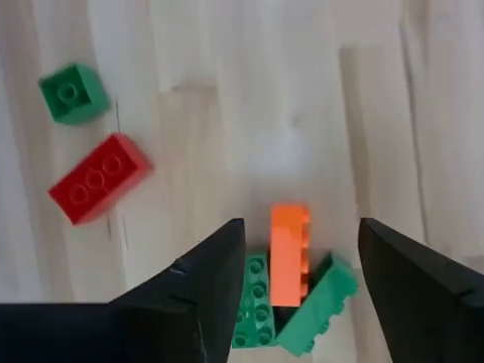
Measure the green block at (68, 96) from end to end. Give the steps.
Physical size ≈ 3.8 cm
Edge pixels: (47, 107), (100, 82)
Size in pixels = √((100 - 47)² + (107 - 82)²) = 59 px
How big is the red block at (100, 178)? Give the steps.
Physical size ≈ 6.5 cm
Edge pixels: (64, 211), (136, 148)
Size in pixels = √((136 - 64)² + (211 - 148)²) = 96 px
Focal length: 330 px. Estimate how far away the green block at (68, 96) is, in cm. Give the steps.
Distance = focal length × physical size / size in pixels = 330 × 3.8 / 59 = 21.3 cm
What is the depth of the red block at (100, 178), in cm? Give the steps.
Distance = focal length × physical size / size in pixels = 330 × 6.5 / 96 = 22.3 cm
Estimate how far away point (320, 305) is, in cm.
20.4
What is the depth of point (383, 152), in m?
0.23
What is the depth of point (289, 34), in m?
0.23
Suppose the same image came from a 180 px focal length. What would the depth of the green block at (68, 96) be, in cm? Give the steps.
Distance = focal length × physical size / size in pixels = 180 × 3.8 / 59 = 11.6 cm
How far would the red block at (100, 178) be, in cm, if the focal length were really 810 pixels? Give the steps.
Distance = focal length × physical size / size in pixels = 810 × 6.5 / 96 = 54.8 cm
